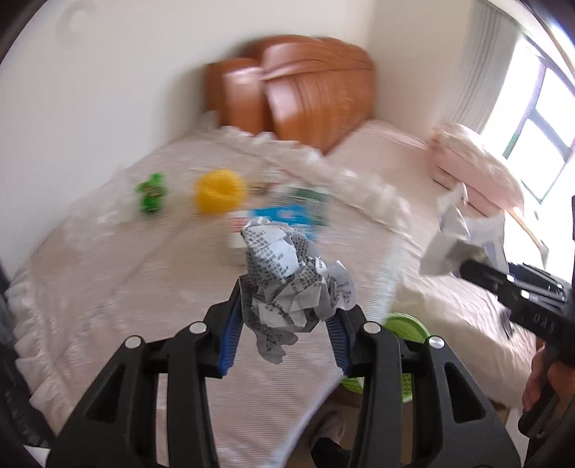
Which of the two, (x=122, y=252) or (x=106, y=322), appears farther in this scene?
(x=122, y=252)

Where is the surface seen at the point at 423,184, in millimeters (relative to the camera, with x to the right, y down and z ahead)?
(767, -269, 1021)

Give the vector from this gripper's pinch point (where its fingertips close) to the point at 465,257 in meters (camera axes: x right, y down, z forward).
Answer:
(0.154, -0.015, 0.009)

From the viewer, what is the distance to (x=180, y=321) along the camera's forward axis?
0.779 ft

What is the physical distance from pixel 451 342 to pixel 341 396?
508mm

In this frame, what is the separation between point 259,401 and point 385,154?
132.7cm

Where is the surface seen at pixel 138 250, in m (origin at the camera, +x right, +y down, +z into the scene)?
(-0.227, 0.025, 0.292)

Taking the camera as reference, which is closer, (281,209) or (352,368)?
(352,368)

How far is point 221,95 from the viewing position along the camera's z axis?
469 millimetres

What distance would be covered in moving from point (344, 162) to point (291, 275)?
1055 millimetres

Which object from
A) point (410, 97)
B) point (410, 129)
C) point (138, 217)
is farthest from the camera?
point (410, 129)

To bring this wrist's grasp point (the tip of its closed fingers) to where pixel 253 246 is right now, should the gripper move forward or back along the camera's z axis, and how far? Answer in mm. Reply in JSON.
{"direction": "back", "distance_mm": 36}

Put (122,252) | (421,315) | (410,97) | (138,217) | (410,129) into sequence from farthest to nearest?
(410,129)
(410,97)
(421,315)
(138,217)
(122,252)

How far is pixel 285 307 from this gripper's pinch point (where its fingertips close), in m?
0.043

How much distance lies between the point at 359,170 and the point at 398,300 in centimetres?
64.2

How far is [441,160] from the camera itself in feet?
3.186

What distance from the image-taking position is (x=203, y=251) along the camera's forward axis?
0.304 metres

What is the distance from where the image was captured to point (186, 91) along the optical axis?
0.456 m

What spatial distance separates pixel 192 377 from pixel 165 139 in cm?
60.3

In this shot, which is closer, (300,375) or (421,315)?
(300,375)

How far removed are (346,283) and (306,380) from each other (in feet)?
0.599

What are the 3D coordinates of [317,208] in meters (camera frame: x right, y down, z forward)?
(0.052, -0.038, 0.334)

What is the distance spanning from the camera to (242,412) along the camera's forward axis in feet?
0.588

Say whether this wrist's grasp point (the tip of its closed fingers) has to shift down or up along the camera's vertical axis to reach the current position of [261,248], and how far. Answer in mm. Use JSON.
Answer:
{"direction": "up", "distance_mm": 29}

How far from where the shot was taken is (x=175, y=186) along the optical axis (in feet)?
1.266

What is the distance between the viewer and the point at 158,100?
0.409 metres

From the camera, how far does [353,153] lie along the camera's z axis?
1097 mm
